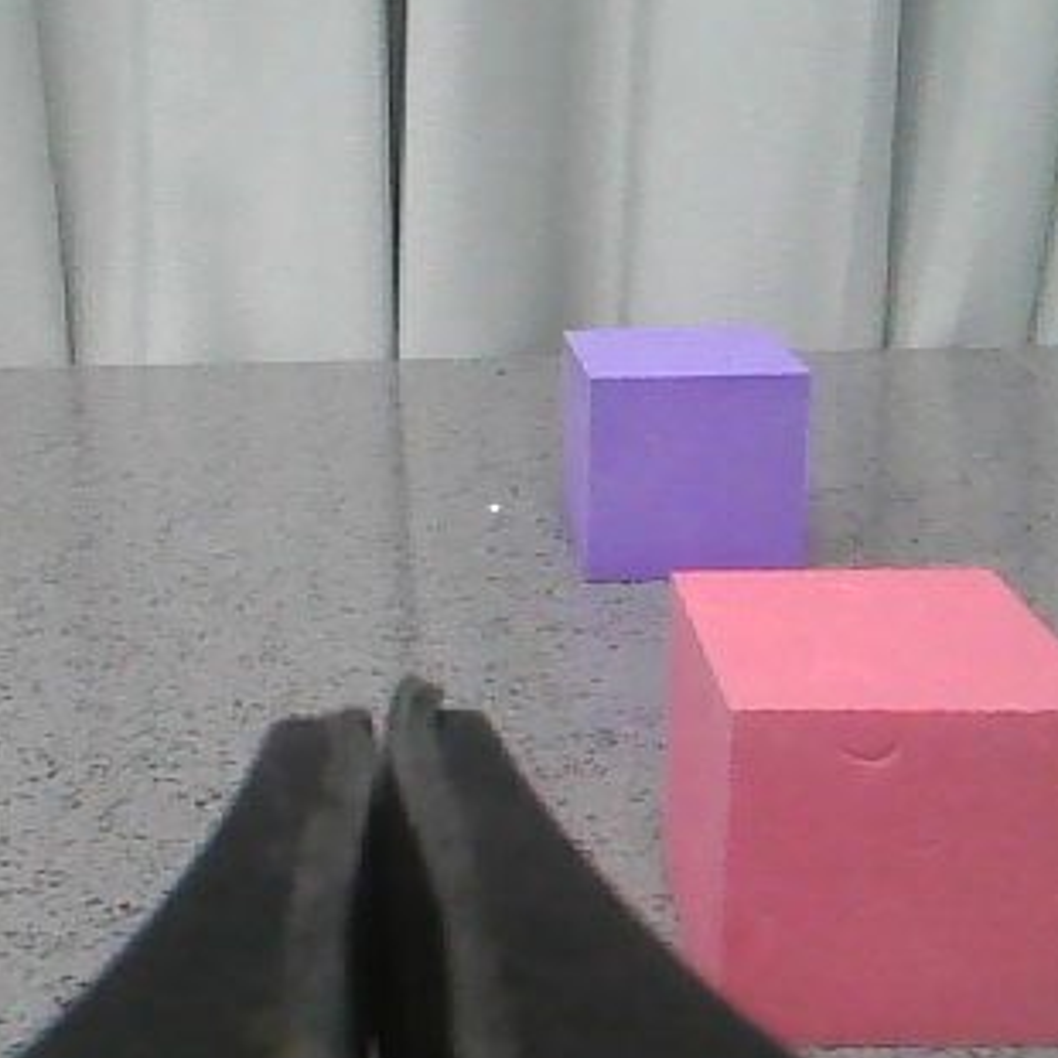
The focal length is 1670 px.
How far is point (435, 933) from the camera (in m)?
0.09
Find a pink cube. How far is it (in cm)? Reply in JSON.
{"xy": [892, 749], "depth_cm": 26.0}
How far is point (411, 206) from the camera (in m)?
0.71
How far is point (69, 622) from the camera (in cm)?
45.8
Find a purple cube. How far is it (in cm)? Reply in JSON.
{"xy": [680, 418], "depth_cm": 45.9}
